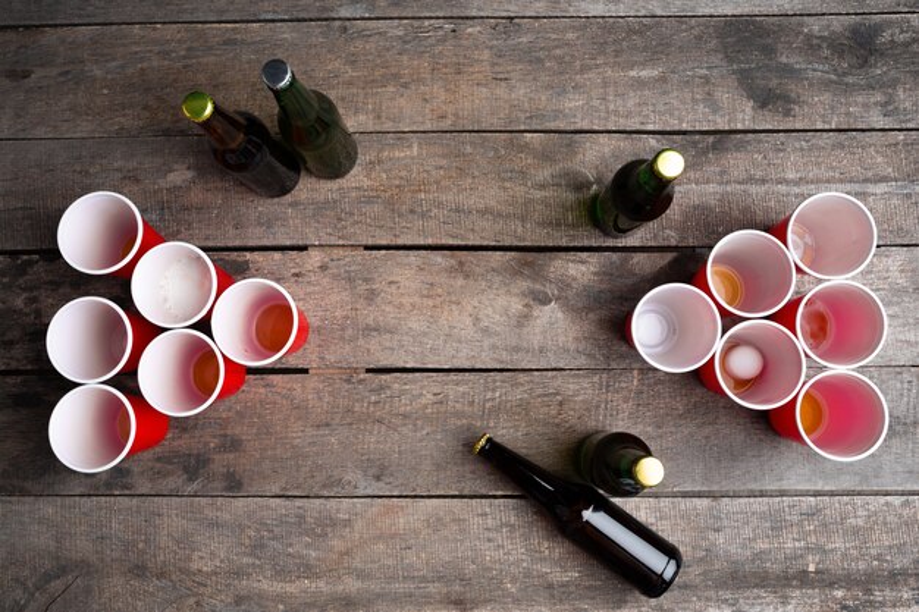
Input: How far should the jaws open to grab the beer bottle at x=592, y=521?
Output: 56mm.
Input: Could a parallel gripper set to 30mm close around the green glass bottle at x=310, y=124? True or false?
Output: False.
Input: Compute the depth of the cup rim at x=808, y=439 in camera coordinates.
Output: 755mm.
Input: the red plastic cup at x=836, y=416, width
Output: 90mm.
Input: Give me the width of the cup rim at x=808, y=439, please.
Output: 94mm.
